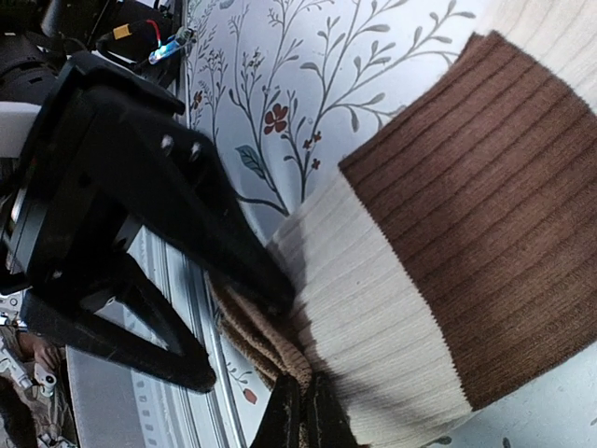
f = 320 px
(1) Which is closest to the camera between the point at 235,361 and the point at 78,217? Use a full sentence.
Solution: Checking the point at 235,361 against the point at 78,217, the one with less depth is the point at 78,217.
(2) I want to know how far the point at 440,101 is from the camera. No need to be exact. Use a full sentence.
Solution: The point at 440,101 is at a depth of 8 centimetres.
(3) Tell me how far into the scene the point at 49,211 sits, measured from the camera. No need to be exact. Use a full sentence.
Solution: The point at 49,211 is at a depth of 7 centimetres.
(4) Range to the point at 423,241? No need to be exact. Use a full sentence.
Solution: The camera is separated from the point at 423,241 by 8 centimetres.
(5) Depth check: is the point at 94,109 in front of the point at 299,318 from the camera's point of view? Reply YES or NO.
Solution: YES
